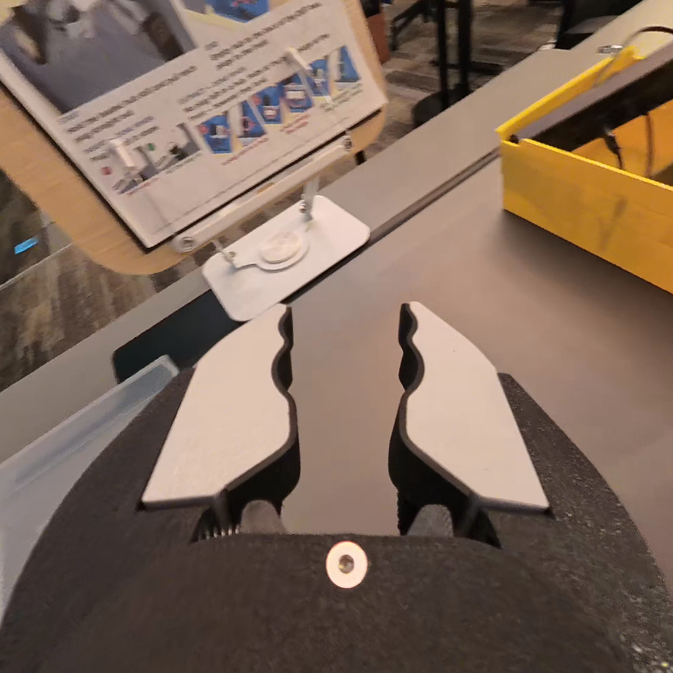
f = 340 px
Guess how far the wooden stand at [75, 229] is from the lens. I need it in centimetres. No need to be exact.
Roughly 30 centimeters.
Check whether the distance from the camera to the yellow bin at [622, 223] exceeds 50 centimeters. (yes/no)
No.
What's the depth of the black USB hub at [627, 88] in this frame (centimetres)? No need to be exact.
The camera is 30 centimeters from the black USB hub at [627, 88].
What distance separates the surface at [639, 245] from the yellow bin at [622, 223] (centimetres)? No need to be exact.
About 3 centimeters, straight-line.
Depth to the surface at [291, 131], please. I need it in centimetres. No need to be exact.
Depth: 33 centimeters.
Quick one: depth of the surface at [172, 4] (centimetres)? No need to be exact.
Around 27 centimeters.
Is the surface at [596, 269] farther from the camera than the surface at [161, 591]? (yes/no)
Yes.
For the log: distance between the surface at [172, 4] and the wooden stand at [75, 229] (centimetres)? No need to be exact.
I'd say 20 centimeters.
